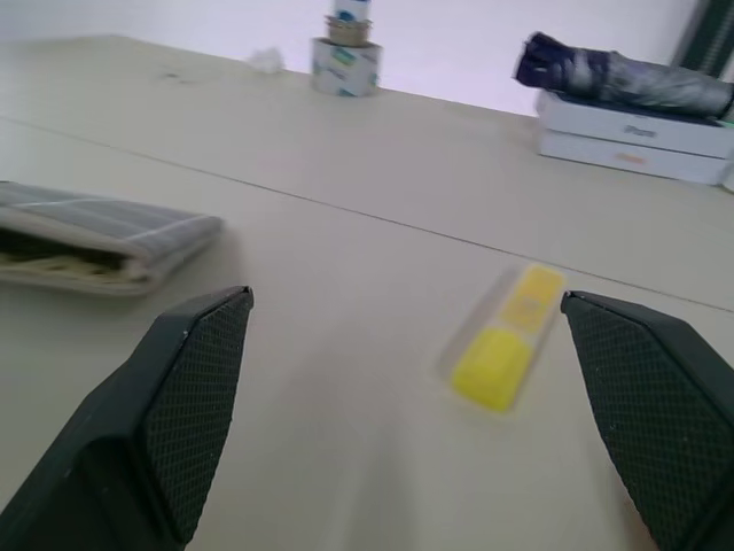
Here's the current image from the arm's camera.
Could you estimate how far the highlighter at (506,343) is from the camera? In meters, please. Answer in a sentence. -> From the viewpoint of this photo, the highlighter at (506,343) is 0.203 meters away.
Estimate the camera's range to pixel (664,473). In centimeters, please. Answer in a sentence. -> In camera coordinates, pixel (664,473) has a depth of 6.9 centimeters.
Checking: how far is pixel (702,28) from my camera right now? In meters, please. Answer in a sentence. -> Pixel (702,28) is at a depth of 0.652 meters.
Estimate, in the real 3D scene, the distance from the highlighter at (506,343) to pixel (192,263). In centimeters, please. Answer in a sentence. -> A string stretched from the highlighter at (506,343) to pixel (192,263) would measure 16.3 centimeters.
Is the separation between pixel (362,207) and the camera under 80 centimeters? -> yes
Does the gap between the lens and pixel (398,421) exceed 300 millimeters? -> no
